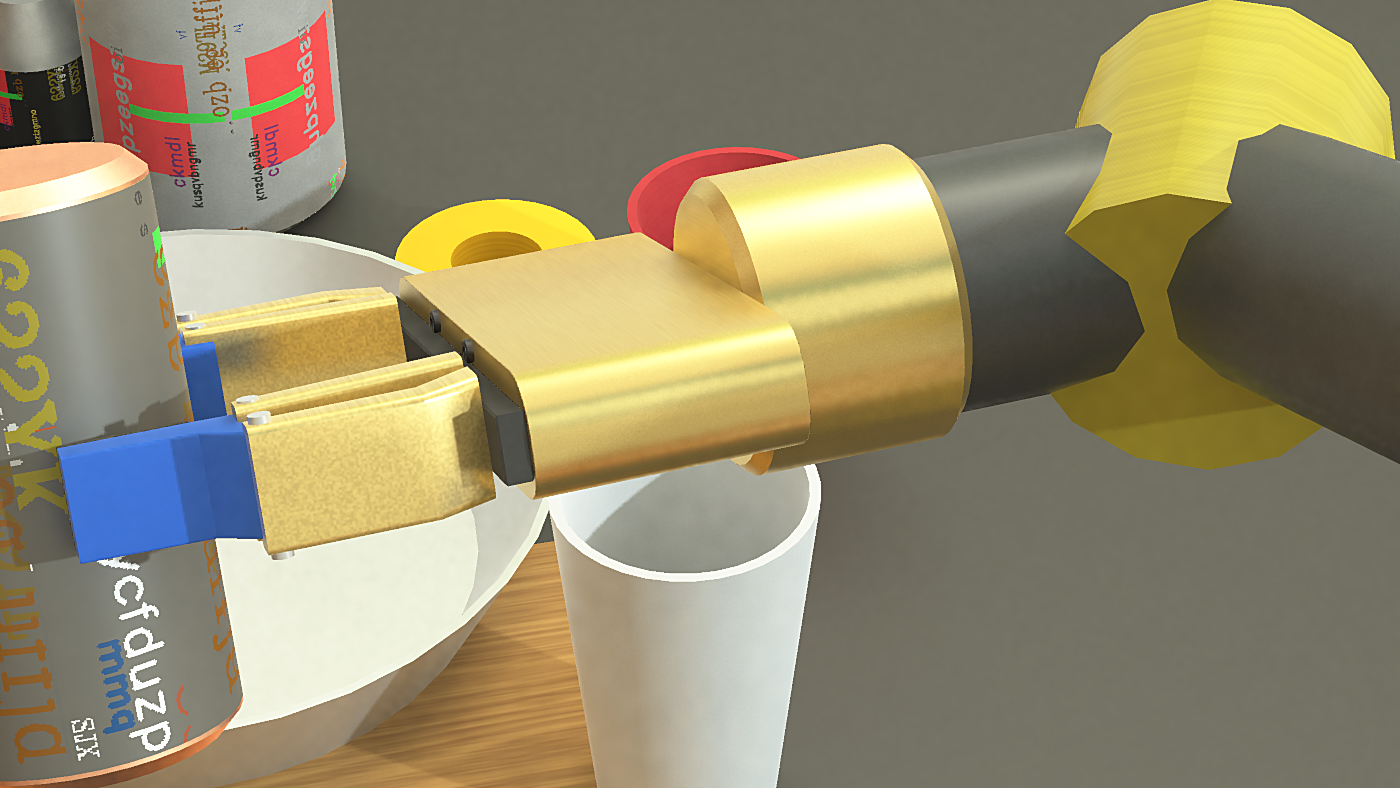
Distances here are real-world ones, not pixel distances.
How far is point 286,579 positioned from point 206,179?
18.3 centimetres

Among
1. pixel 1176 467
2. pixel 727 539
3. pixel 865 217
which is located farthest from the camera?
pixel 1176 467

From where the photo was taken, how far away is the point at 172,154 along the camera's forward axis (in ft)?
3.61

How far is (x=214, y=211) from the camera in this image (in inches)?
43.87

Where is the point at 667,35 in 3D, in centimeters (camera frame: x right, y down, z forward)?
(-1.3, -13.9, 123.8)

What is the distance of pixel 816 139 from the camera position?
1.18 m

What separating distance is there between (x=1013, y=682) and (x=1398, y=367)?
37.2cm

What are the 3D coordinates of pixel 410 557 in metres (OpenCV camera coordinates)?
(-0.090, 0.051, 0.994)

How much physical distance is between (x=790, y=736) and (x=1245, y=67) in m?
0.31

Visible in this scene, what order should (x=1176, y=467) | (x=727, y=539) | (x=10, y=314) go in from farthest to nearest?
1. (x=1176, y=467)
2. (x=727, y=539)
3. (x=10, y=314)

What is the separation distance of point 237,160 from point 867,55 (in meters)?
0.26

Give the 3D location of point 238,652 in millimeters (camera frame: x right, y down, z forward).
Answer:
(-139, 78, 960)

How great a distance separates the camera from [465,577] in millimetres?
986

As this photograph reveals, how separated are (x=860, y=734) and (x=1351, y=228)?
35.1cm

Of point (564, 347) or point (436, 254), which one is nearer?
point (564, 347)

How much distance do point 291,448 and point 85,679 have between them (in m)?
0.07

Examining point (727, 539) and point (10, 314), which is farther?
point (727, 539)

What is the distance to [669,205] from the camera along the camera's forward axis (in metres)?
1.03

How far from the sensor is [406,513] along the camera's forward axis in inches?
24.22

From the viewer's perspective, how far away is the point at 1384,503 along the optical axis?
102.0 cm

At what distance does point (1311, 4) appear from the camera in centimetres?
125.4

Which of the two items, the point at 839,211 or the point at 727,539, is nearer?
the point at 839,211

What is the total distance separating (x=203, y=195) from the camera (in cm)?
111.0
